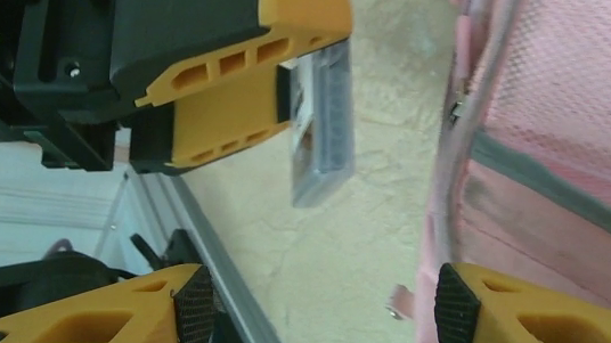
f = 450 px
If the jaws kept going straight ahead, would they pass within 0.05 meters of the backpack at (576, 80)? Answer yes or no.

No.

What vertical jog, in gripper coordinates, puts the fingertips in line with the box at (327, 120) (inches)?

0.8 inches up.

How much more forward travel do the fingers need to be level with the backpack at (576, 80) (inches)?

~1.6 inches.

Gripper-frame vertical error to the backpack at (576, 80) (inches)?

1.3 inches up.

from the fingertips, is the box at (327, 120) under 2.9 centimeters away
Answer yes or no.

No.

